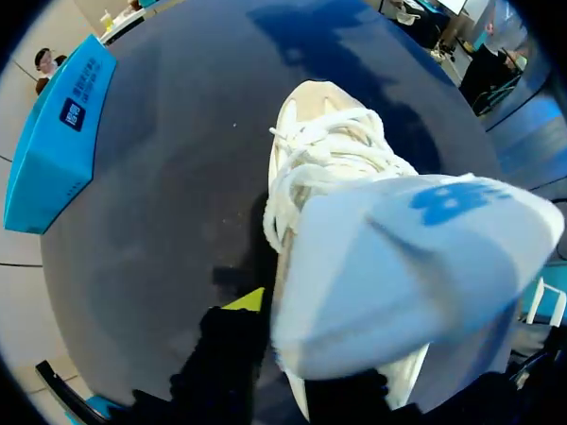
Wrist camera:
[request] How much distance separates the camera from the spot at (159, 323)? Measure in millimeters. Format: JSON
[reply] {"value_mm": 168}
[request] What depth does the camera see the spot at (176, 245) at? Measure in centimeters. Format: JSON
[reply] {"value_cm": 18.1}
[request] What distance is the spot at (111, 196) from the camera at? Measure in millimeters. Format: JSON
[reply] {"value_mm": 194}
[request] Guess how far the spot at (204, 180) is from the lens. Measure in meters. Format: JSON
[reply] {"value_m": 0.190}
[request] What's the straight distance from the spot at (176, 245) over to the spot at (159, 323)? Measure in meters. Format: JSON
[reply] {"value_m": 0.098}
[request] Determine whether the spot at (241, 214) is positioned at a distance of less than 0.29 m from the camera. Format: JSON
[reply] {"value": true}
